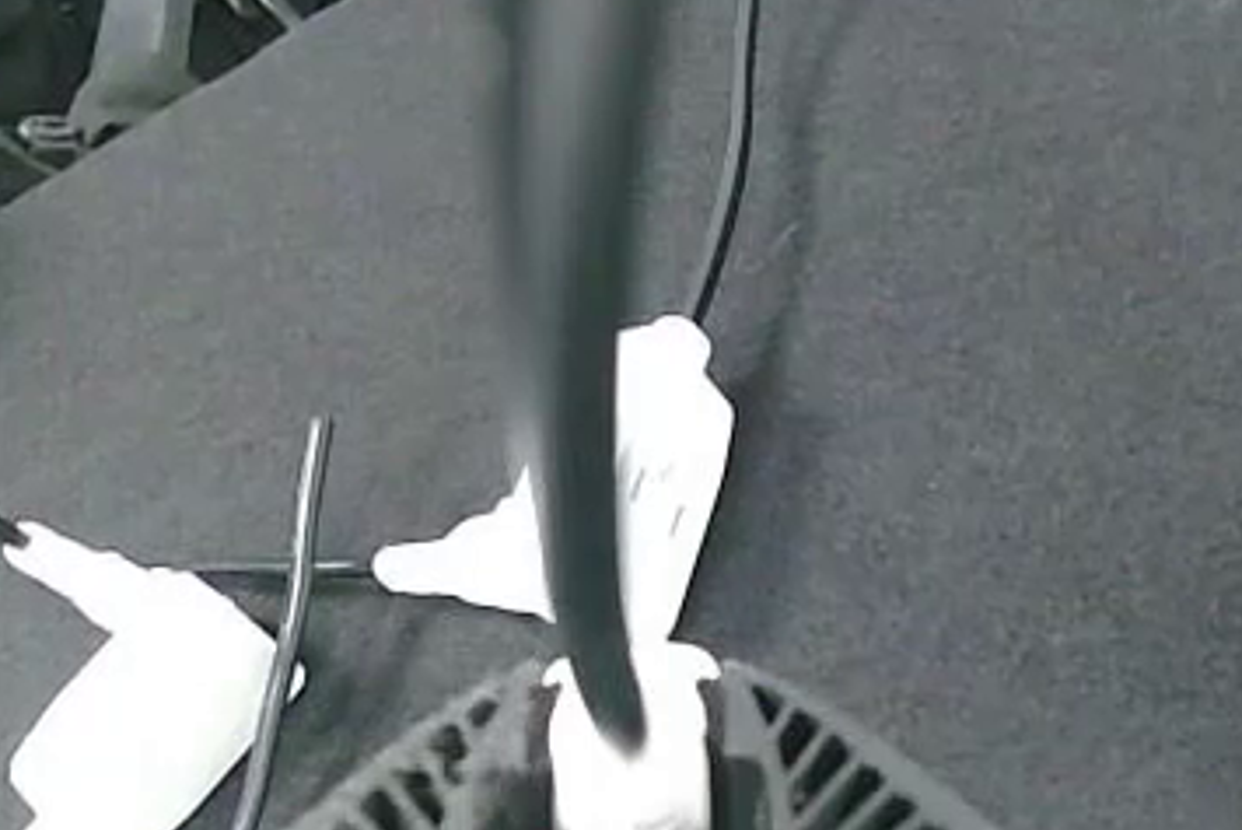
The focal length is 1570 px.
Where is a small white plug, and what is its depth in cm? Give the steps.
Pixel: (631, 817)
Opposite edges: (554, 805), (708, 805)
Apparent size = 708 − 554 = 154 px
Real size ≈ 1.2 cm
Depth = focal length × real size ÷ apparent size = 1570 × 1.2 ÷ 154 = 12.2 cm
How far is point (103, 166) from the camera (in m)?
0.405
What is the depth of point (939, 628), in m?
0.236
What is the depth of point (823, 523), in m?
0.255
